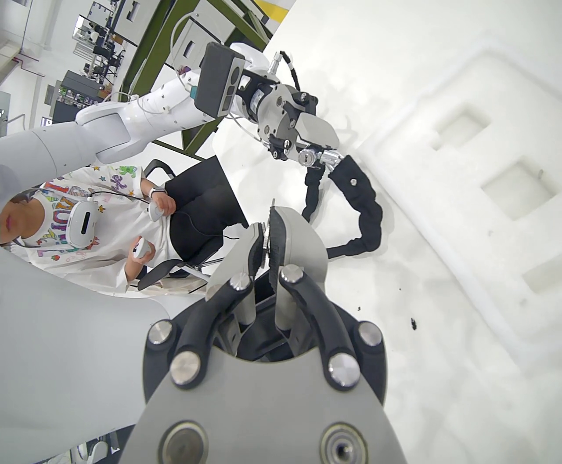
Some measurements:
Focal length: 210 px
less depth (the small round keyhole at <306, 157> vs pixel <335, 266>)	The small round keyhole at <306, 157>.
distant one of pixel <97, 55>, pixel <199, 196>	Pixel <97, 55>.
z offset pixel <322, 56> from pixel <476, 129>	18.8 centimetres.
